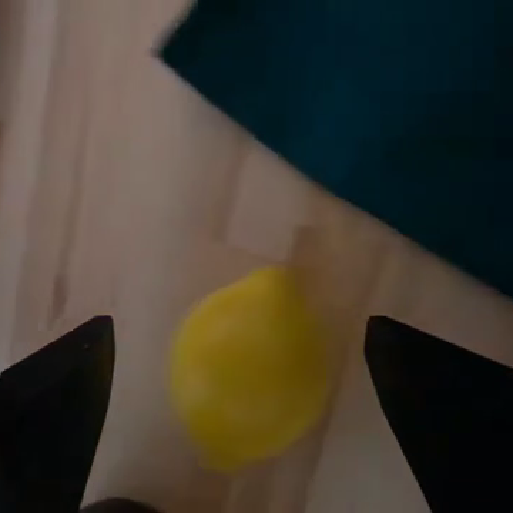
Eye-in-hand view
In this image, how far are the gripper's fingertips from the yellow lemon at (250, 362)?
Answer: 1.0 cm
